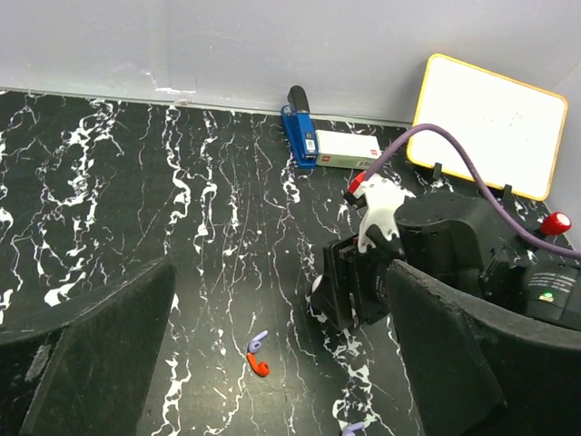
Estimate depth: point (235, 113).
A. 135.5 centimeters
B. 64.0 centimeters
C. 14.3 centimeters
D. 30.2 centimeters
B.
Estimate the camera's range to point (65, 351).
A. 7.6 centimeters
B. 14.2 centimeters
A.
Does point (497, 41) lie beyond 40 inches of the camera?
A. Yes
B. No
B.
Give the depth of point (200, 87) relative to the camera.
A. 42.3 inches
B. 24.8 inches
B.
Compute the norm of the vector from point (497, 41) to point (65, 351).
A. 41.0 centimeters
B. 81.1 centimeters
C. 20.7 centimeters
B.
